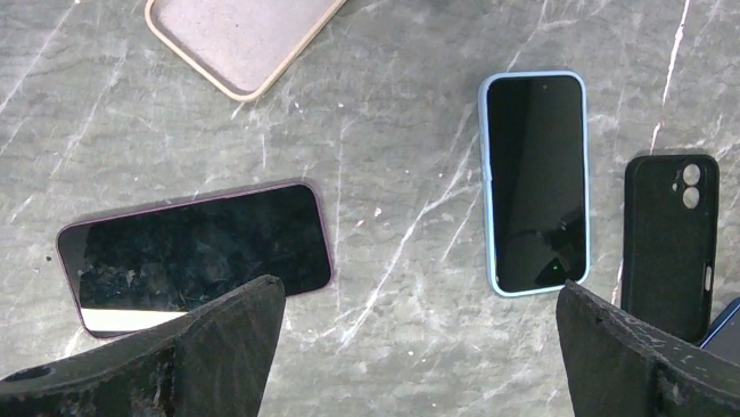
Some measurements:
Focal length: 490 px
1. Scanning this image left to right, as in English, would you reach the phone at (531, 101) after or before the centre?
after
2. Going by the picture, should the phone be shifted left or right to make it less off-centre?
left
